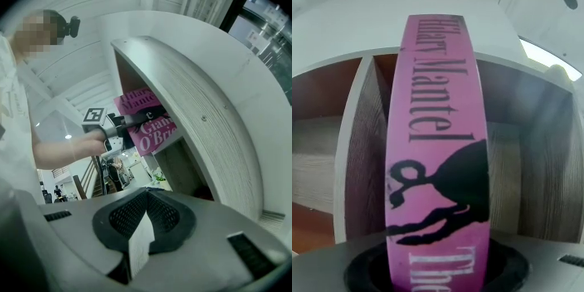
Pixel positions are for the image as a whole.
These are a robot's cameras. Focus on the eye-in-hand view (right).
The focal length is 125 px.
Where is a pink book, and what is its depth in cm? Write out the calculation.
Position in the image: (438, 157)
Endpoints: (386, 192), (488, 189)
Size in pixels = √((488 - 386)² + (192 - 189)²) = 102 px
True size ≈ 4.9 cm
Depth = focal length × true size / size in pixels = 125 × 4.9 / 102 = 6.0 cm
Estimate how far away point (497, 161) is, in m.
0.226
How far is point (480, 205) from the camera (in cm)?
5.6
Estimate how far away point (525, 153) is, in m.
0.214
